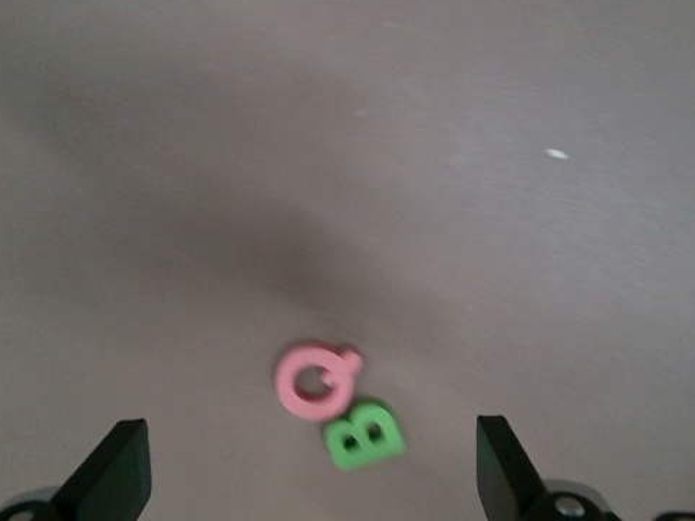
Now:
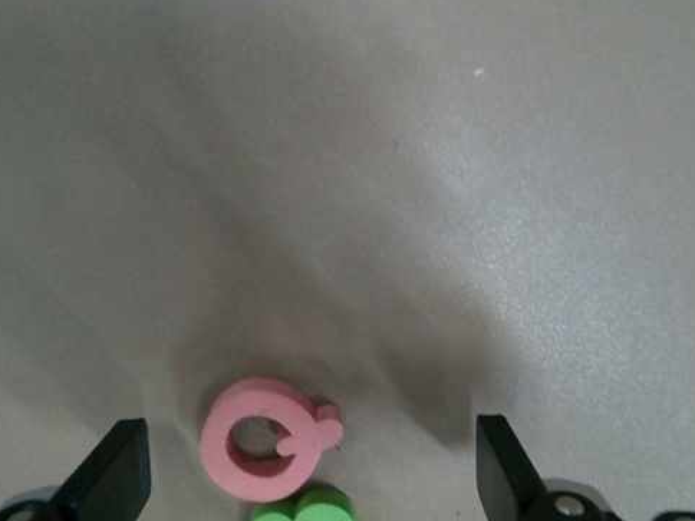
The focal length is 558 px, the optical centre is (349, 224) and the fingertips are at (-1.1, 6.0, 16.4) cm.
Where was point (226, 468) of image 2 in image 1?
[296, 402]
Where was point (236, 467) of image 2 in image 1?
[302, 400]
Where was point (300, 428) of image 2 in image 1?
[337, 367]
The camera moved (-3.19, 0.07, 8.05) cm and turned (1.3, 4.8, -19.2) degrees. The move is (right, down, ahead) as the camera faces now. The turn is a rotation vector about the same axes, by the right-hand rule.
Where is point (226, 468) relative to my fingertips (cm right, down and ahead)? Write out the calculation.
In image 1: (296, 402)
Lens distortion: small
Corrected for the turn = (296, 402) rotated by (-1.3, -4.8, 19.2) degrees = (189, 383)
Disparity in y = 383 − 468 = -85 px
Pixels from centre = 383 − 224 = 159 px
Depth = (focal length × move down − pixels from centre × move ahead) / disparity = (558 × 0.07 − 159 × 8.05) / (-85) = (39.06 − 1279.95) / (-85) = -1240.89 / (-85) = 14.6 cm
Right of the camera = (x − centre x) × depth / focal length = (226 − 349) × 14.6 / 558 = -3.2 cm
Down from the camera = (y − centre y) × depth / focal length = (468 − 224) × 14.6 / 558 = 6.4 cm
Offset = (right, down, depth) − fingertips = (-3.2, 6.4, 14.6) − (-1.1, 6.0, 16.4) = (-2.1, 0.4, -1.8) cm
Between the fingers? maybe
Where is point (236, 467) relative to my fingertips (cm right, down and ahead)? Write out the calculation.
In image 1: (302, 400)
Lens distortion: small
Corrected for the turn = (302, 400) rotated by (-1.3, -4.8, 19.2) degrees = (196, 383)
Disparity in y = 383 − 467 = -84 px
Pixels from centre = 383 − 224 = 159 px
Depth = (focal length × move down − pixels from centre × move ahead) / disparity = (558 × 0.07 − 159 × 8.05) / (-84) = (39.06 − 1279.95) / (-84) = -1240.89 / (-84) = 14.8 cm
Right of the camera = (x − centre x) × depth / focal length = (236 − 349) × 14.8 / 558 = -3.0 cm
Down from the camera = (y − centre y) × depth / focal length = (467 − 224) × 14.8 / 558 = 6.4 cm
Offset = (right, down, depth) − fingertips = (-3.0, 6.4, 14.8) − (-1.1, 6.0, 16.4) = (-1.9, 0.4, -1.6) cm
Between the fingers? yes
